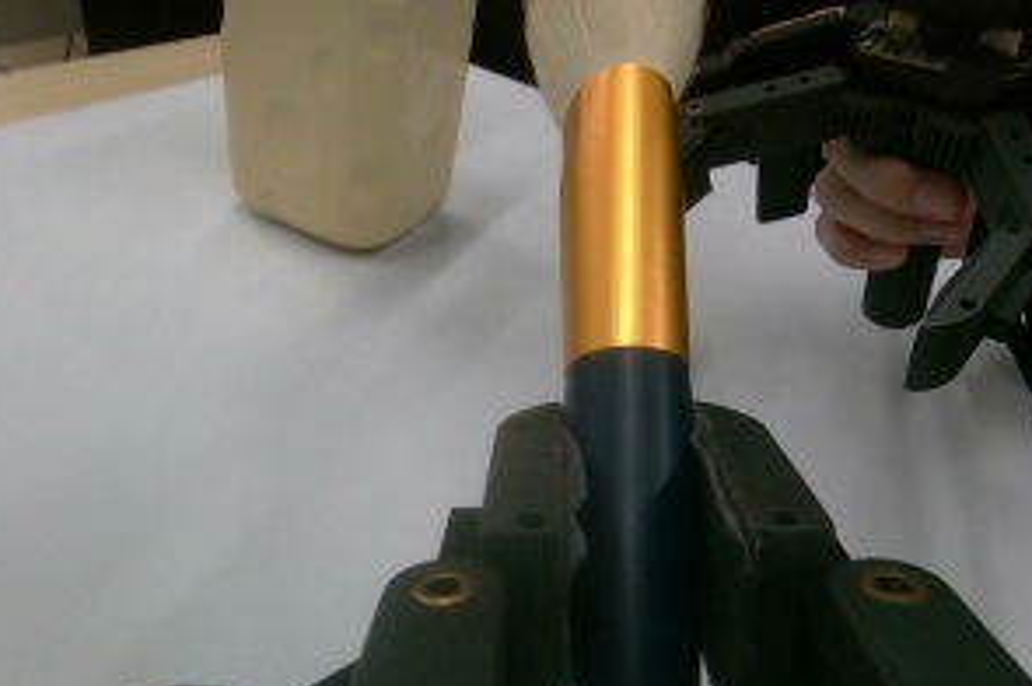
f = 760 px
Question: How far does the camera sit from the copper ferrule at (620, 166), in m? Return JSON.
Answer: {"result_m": 0.09}

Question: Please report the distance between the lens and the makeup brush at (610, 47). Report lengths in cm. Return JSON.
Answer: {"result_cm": 10}

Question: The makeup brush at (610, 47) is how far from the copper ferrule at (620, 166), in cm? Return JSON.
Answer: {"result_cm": 2}

